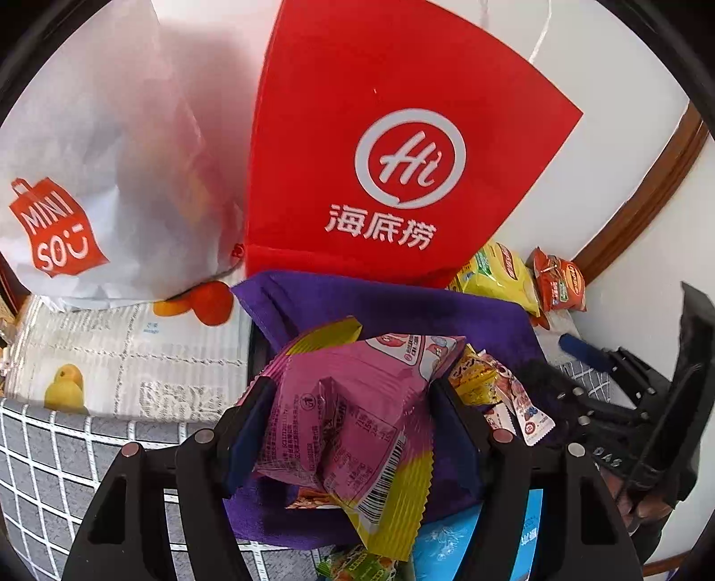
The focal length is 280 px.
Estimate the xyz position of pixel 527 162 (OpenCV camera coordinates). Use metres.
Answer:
(0.144, -0.121, 0.168)

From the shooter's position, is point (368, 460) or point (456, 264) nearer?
point (368, 460)

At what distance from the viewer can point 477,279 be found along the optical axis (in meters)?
0.318

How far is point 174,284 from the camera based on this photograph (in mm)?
205

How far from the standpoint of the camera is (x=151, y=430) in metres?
0.146

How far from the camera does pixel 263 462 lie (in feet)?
0.305

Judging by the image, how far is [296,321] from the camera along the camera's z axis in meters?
0.235

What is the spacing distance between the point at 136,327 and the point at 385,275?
246 mm

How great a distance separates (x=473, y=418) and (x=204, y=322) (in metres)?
0.224

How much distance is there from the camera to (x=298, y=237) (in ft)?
0.731

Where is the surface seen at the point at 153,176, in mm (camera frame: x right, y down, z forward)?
(-124, -83, 122)

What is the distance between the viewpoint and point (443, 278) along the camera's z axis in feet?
0.940

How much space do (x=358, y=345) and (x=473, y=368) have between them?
16.3 cm

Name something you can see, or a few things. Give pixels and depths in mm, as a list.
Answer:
- crinkled pink-and-yellow foil snack packet (353, 425): 97 mm
- purple cloth bag (380, 309): 266 mm

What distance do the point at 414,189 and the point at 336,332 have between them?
0.440 feet

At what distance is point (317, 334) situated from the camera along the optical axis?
13.0cm
